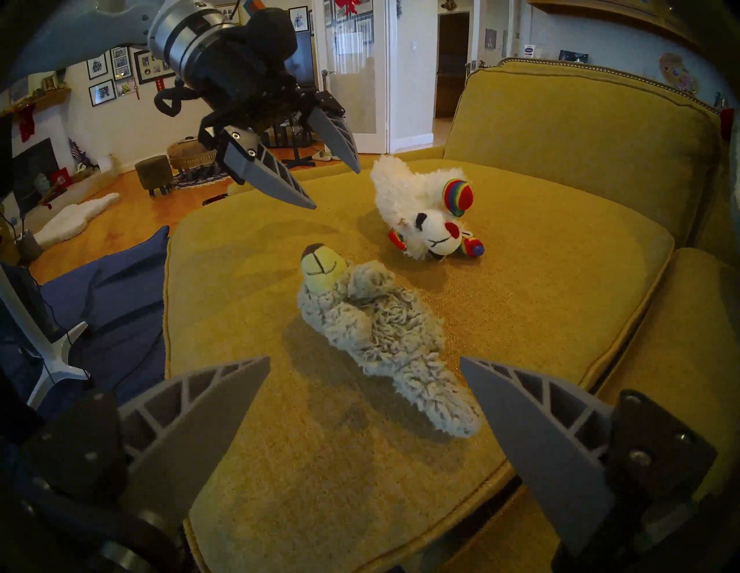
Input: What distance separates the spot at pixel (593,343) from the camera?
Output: About 21.6 cm
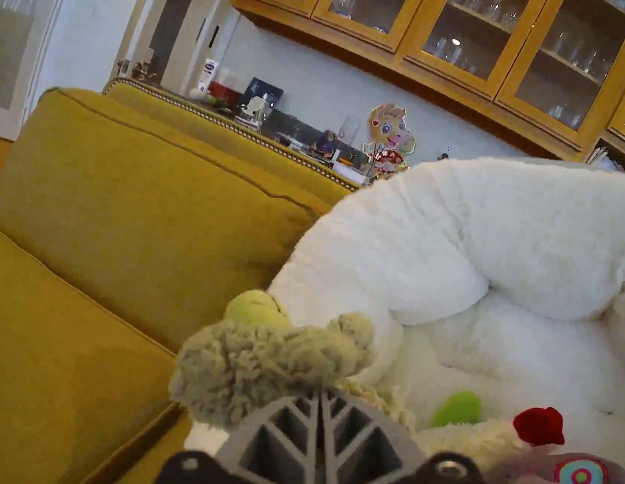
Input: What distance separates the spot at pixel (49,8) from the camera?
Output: About 243.8 cm
